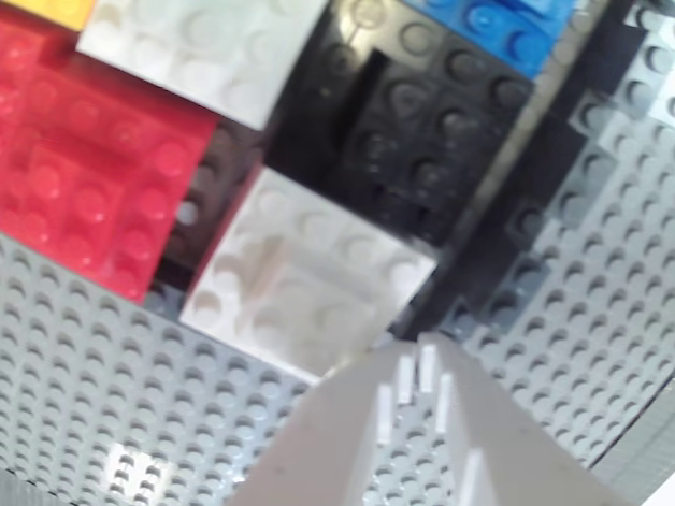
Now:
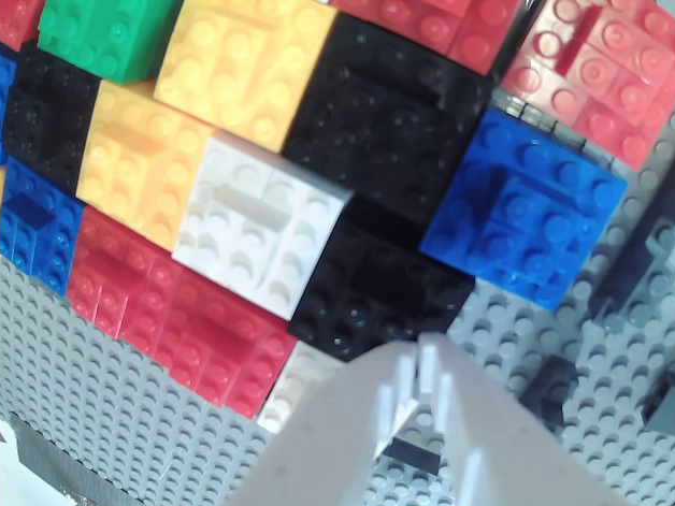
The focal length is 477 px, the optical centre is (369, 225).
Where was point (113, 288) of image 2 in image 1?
out of view
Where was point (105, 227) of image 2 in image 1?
out of view
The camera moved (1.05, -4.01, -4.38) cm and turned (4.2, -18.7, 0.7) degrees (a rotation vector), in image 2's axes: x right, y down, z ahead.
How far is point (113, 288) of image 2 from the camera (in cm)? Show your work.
In image 1: out of view, so can't triangulate
Depth ≈ 11.3 cm
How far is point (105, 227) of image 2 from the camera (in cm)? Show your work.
In image 1: out of view, so can't triangulate
Depth ≈ 11.5 cm
